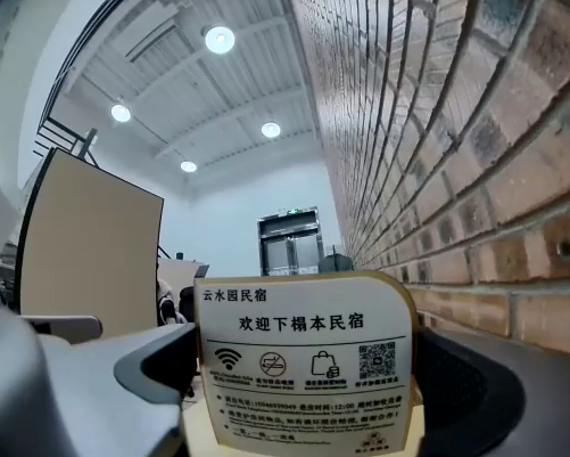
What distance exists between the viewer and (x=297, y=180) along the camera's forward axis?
5080mm

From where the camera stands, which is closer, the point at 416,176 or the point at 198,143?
the point at 416,176

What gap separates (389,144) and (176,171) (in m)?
6.984

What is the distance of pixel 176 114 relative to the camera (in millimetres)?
3981

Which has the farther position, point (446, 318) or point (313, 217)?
point (313, 217)

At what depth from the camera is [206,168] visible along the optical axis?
20.379 ft

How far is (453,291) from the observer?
0.187m

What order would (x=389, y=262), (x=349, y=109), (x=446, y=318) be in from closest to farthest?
(x=446, y=318)
(x=389, y=262)
(x=349, y=109)

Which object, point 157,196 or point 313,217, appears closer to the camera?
point 157,196

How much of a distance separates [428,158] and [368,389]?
328 mm

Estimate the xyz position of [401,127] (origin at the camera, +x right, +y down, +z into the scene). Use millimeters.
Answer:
(235, -220, 289)

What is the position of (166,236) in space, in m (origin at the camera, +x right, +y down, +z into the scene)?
(-3.697, 0.186, 4.912)

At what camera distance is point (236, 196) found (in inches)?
218.06

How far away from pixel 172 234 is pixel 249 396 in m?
6.198

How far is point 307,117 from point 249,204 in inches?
125.24

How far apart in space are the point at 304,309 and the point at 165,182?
6640 mm

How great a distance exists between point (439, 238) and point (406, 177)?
162 millimetres

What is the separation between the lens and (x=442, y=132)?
0.564 ft

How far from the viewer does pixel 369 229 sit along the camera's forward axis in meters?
0.789

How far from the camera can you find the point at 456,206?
173 mm

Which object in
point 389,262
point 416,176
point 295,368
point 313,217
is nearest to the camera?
point 295,368

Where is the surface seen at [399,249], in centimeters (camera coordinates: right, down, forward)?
(32.6, 5.4, 42.3)

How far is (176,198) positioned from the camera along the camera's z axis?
5.544 meters
